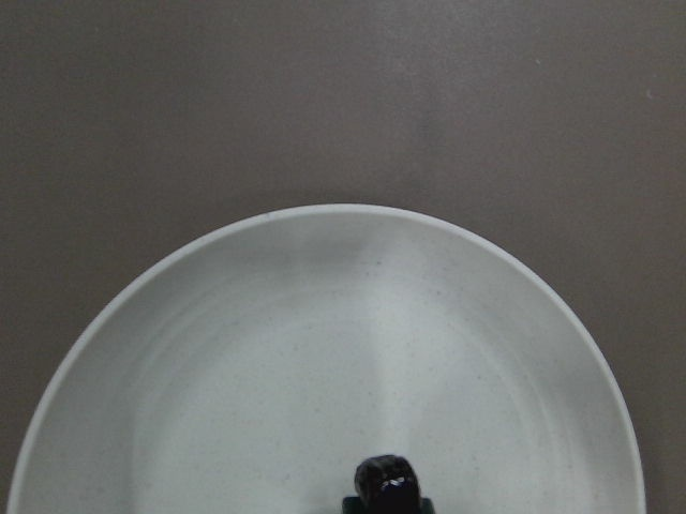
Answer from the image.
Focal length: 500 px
**How much more remote from the camera is the spot at pixel (x=485, y=72) than the spot at pixel (x=8, y=131)?**
2.7cm

**Say the depth of the spot at pixel (x=393, y=149).**
19.6cm

**What is the true 3D distance from the spot at pixel (x=338, y=97) to the spot at pixel (x=199, y=86)?**
5.3cm

